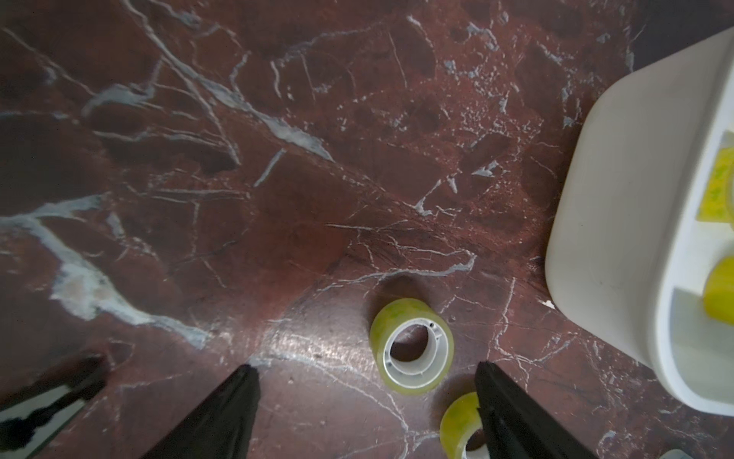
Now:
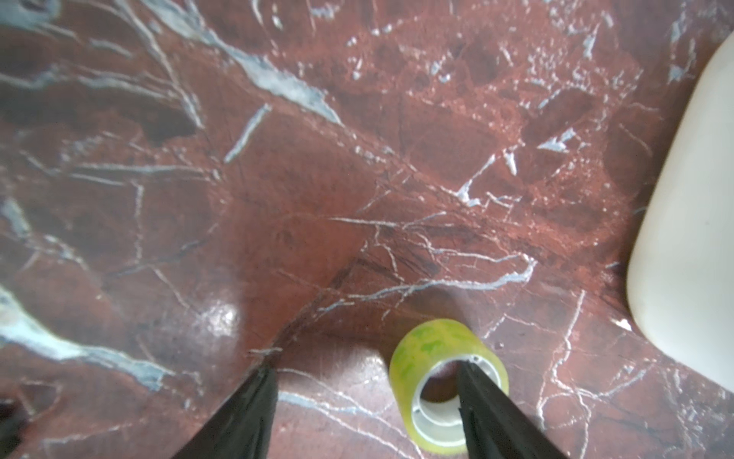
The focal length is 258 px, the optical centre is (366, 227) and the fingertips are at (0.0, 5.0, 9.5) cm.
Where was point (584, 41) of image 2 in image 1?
[500, 101]
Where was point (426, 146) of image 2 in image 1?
[392, 174]
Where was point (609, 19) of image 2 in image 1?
[516, 87]
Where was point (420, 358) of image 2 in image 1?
[389, 322]
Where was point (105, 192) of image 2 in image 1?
[174, 208]
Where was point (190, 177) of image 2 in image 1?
[231, 197]
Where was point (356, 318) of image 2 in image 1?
[344, 297]
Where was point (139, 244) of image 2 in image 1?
[194, 243]
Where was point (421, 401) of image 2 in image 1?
[391, 357]
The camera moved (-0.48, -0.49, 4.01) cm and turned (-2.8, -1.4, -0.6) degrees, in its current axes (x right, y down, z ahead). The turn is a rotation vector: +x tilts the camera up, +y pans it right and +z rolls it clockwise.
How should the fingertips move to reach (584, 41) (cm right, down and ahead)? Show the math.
Match in image 1: (500, 101)
Lens distortion: small
Without the rotation = (500, 101) rotated by (2.8, 1.4, 0.6) degrees = (513, 85)
Shift in x = 513 - 584 = -71 px
Pixels from centre = 513 - 366 = 147 px
Depth = (focal length × move right - pixels from centre × move ahead) / shift = (258 × (-0.48) - 147 × 4.01) / (-71) = (-123.84 - 589.47) / (-71) = -713.31 / (-71) = 10.0 cm
Right of the camera ≈ 8.5 cm
Down from the camera ≈ -6.8 cm
From the fingertips = (right, down, depth) - fingertips = (8.5, -6.8, 10.0) - (0.0, 5.0, 9.5) = (8.5, -11.8, 0.5) cm
Would the fingertips close on that exact spot? no
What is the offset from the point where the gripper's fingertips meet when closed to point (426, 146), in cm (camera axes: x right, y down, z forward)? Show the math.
Match in image 1: (392, 174)
Lens distortion: small
Without the rotation = (392, 174) rotated by (2.8, 1.4, 0.6) degrees = (399, 161)
Shift in x = 399 - 426 = -27 px
Pixels from centre = 399 - 366 = 33 px
Depth = (focal length × move right - pixels from centre × move ahead) / shift = (258 × (-0.48) - 33 × 4.01) / (-27) = (-123.84 - 132.33) / (-27) = -256.17 / (-27) = 9.5 cm
Right of the camera ≈ 2.2 cm
Down from the camera ≈ -2.8 cm
From the fingertips = (right, down, depth) - fingertips = (2.2, -2.8, 9.5) - (0.0, 5.0, 9.5) = (2.2, -7.8, 0.0) cm
Would the fingertips close on that exact spot? no
